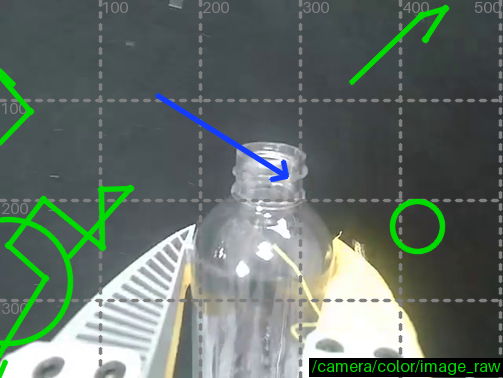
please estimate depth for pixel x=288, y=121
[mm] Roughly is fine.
217 mm
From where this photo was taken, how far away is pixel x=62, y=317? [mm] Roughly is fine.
239 mm
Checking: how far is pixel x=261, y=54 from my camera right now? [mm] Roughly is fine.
216 mm
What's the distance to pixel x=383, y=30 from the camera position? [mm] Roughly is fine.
210 mm
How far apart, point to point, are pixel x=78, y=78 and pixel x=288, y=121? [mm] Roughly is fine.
135 mm
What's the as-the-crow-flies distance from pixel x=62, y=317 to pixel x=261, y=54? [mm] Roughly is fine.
214 mm
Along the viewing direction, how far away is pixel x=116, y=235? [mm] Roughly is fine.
232 mm
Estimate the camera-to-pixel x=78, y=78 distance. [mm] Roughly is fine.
227 mm
